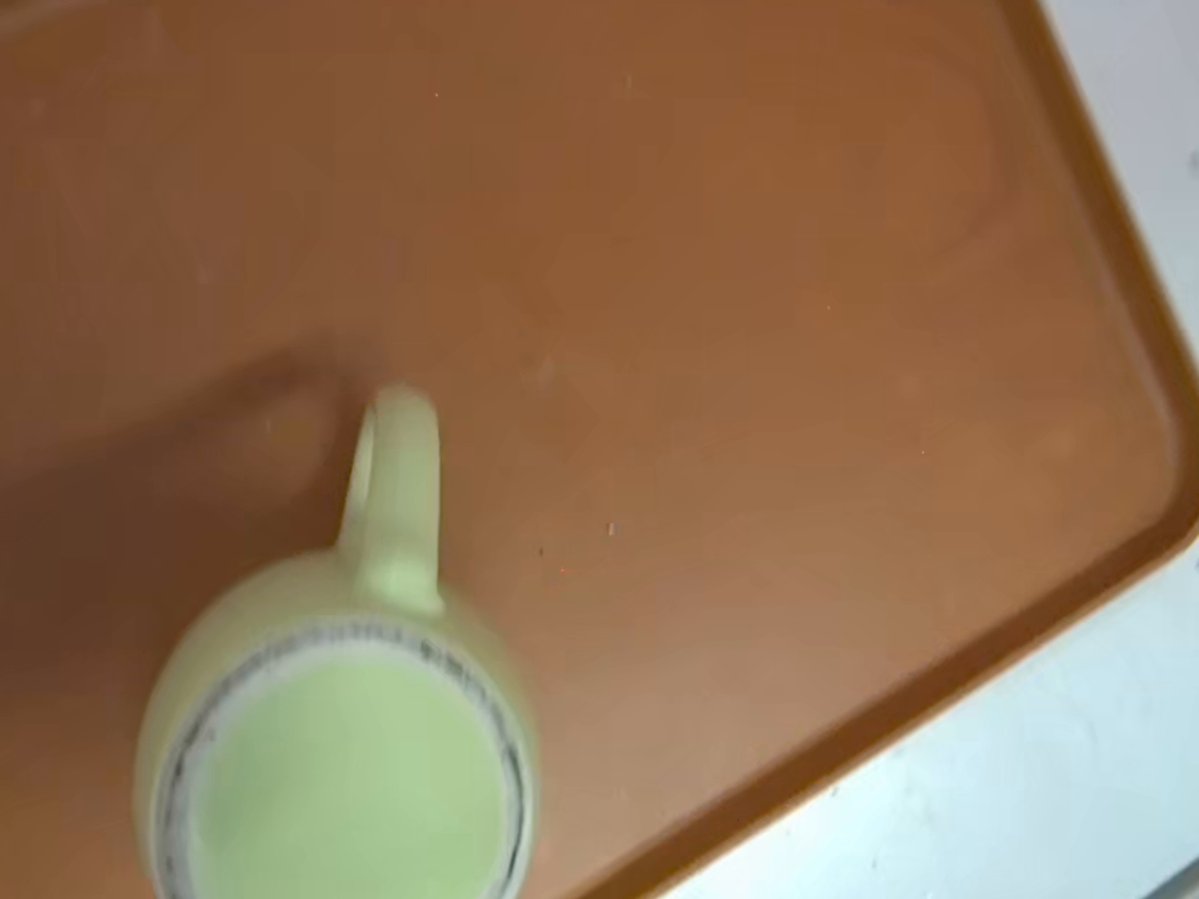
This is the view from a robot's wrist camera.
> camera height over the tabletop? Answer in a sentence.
It's 25.7 centimeters up.
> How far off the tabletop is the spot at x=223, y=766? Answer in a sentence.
It's 10.5 centimeters up.
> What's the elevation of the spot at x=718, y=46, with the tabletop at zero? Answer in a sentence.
Its height is 0.0 centimeters.
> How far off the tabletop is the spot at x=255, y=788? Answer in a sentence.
Its height is 10.4 centimeters.
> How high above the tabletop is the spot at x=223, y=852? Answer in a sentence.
It's 10.4 centimeters up.
